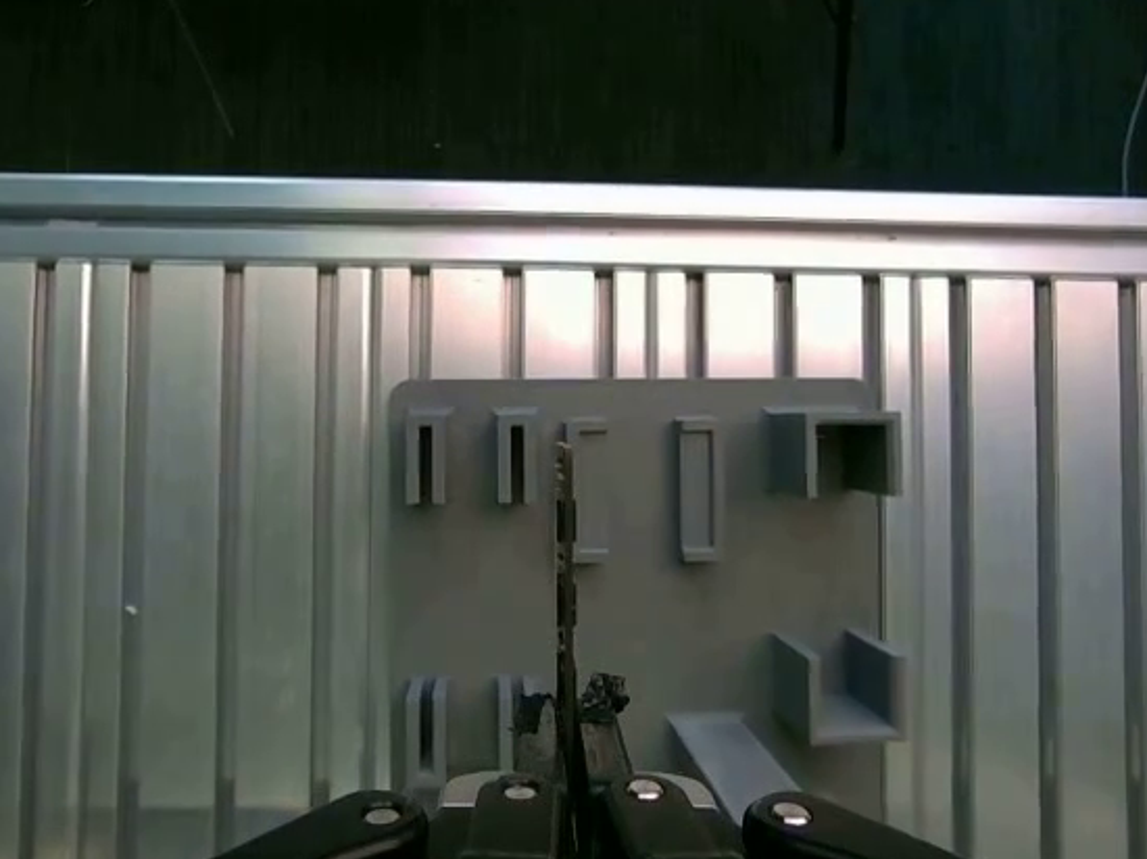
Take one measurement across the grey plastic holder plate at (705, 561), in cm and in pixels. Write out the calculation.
Physical span ≈ 20.9 cm
Edges: (387, 577), (879, 597)
Span in pixels = √((879 - 387)² + (597 - 577)²) = 492 px
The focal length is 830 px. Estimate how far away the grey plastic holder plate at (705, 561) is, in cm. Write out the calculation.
Distance = focal length · physical span / span in pixels = 830 · 20.9 / 492 = 35.3 cm
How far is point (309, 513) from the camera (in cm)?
34.6
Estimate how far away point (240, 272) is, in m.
0.35
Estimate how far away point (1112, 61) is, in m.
1.22
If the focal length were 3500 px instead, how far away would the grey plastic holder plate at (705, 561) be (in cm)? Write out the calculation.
Distance = focal length · physical span / span in pixels = 3500 · 20.9 / 492 = 148.7 cm
